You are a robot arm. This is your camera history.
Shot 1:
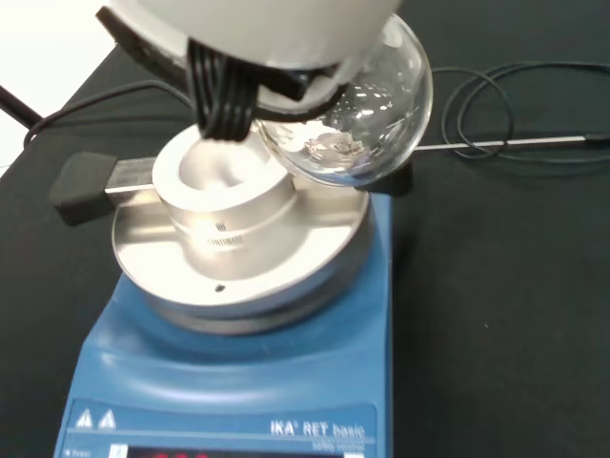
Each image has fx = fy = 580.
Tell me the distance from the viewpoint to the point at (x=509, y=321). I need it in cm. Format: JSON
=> {"answer_cm": 34.4}
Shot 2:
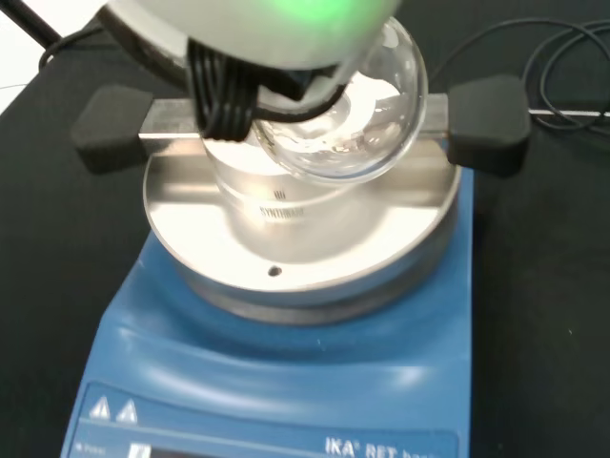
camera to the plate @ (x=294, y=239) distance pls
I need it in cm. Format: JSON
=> {"answer_cm": 23.5}
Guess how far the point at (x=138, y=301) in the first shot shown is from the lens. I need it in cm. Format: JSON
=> {"answer_cm": 32.4}
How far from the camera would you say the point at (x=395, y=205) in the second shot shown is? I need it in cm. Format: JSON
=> {"answer_cm": 24.0}
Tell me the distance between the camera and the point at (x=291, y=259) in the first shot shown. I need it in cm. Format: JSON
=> {"answer_cm": 28.4}
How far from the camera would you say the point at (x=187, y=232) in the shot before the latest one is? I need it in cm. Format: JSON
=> {"answer_cm": 29.6}
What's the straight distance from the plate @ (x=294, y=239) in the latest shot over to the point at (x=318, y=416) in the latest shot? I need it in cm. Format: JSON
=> {"answer_cm": 6.9}
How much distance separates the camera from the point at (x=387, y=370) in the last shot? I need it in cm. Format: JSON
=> {"answer_cm": 23.1}
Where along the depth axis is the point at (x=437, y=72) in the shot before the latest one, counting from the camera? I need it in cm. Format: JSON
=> {"answer_cm": 53.8}
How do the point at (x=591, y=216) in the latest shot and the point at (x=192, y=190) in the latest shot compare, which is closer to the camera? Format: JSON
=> {"answer": "point at (x=192, y=190) in the latest shot"}
